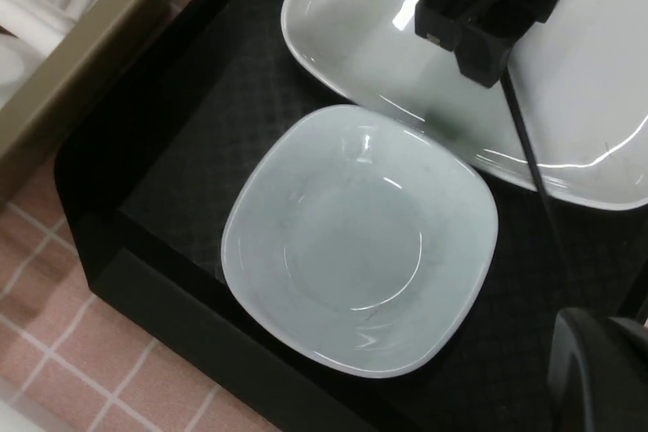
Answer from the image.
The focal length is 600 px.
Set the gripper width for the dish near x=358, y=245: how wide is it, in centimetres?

12.9 centimetres

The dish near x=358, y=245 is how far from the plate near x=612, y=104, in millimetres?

172 millimetres

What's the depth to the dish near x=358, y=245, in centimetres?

32.5 centimetres

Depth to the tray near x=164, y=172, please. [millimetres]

332 millimetres

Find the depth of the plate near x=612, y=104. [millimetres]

356 millimetres

